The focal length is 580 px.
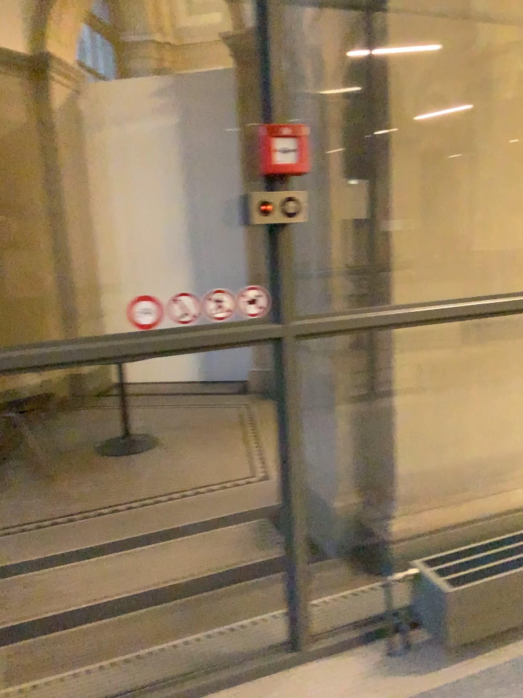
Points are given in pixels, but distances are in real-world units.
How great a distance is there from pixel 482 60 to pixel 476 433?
162 cm

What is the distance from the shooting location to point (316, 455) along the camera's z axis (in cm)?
225

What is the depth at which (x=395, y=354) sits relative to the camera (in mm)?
2473

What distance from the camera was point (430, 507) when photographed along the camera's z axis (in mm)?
2602

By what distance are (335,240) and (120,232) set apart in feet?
3.74

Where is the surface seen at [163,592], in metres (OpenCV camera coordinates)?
(-0.38, 0.98, 2.27)

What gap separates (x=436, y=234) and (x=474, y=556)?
128 centimetres

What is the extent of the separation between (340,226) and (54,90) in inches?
51.8

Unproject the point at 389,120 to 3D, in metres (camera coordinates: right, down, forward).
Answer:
(0.51, -0.88, 2.29)

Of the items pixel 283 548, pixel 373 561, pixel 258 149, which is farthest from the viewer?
pixel 373 561

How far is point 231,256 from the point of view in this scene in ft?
5.68

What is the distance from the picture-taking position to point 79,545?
234 centimetres

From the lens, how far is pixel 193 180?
65.7 inches

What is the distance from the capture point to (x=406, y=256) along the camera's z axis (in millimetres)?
2430

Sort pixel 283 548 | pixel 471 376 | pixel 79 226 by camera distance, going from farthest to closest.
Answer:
pixel 471 376 > pixel 283 548 > pixel 79 226

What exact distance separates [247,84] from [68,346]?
0.91 meters

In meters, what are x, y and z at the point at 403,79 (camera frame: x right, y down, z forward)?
(0.57, -1.04, 2.30)

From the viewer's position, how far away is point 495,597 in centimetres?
194

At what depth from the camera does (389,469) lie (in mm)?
2523

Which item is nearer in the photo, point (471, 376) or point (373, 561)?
point (373, 561)

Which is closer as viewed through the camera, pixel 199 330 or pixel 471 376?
pixel 199 330

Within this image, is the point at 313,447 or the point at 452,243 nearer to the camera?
the point at 313,447

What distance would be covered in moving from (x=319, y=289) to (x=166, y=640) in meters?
1.49
